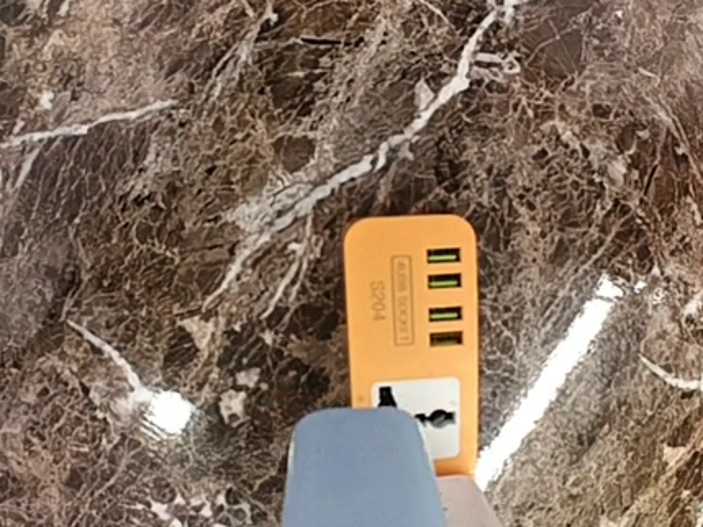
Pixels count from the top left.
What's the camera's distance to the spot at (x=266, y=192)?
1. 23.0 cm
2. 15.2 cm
1
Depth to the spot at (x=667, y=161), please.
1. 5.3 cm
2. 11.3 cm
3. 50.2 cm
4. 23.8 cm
4
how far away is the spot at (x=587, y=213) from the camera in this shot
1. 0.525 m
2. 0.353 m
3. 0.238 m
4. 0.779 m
3
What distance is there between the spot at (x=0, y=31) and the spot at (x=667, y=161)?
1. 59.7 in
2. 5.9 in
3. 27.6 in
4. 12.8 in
4
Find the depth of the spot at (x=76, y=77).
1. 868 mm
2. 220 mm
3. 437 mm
2
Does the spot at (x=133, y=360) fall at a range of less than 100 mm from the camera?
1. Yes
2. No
2
